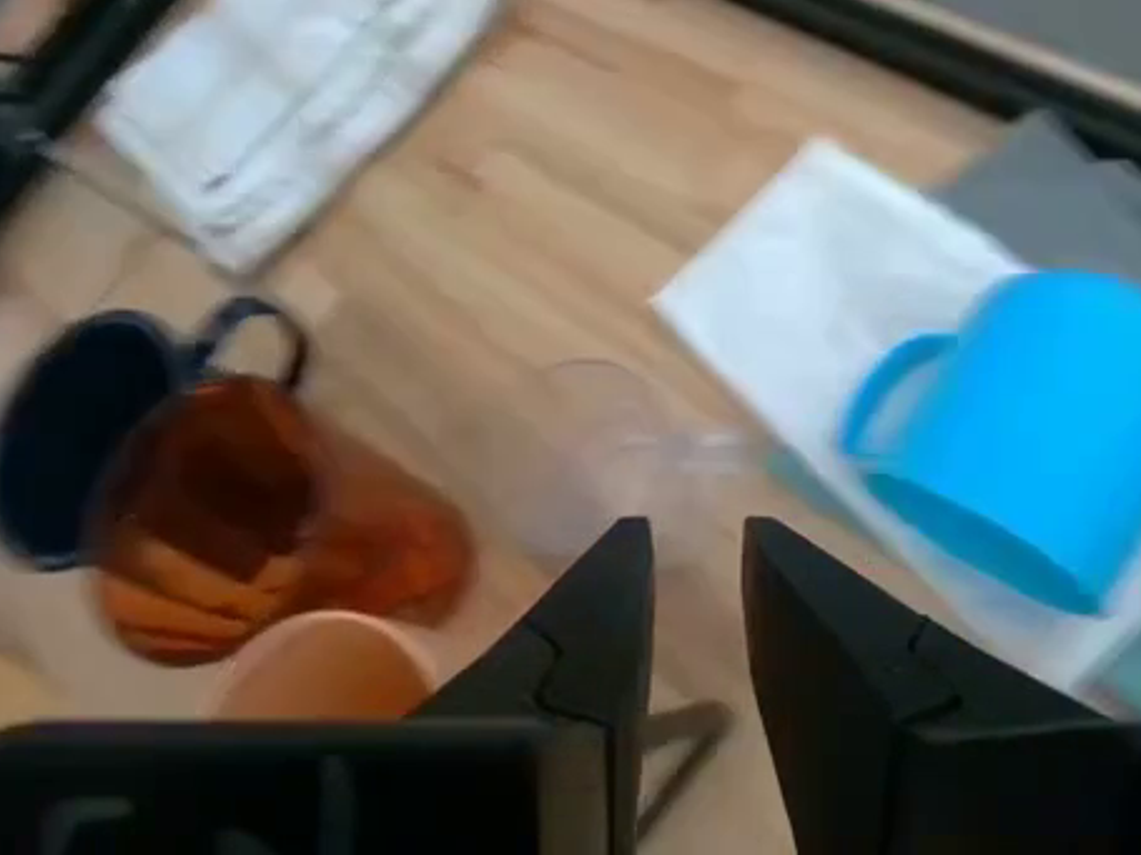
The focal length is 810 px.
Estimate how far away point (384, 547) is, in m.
0.269
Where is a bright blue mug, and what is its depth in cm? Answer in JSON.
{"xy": [1049, 430], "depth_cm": 23.3}
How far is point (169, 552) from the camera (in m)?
0.266
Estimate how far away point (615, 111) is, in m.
0.439
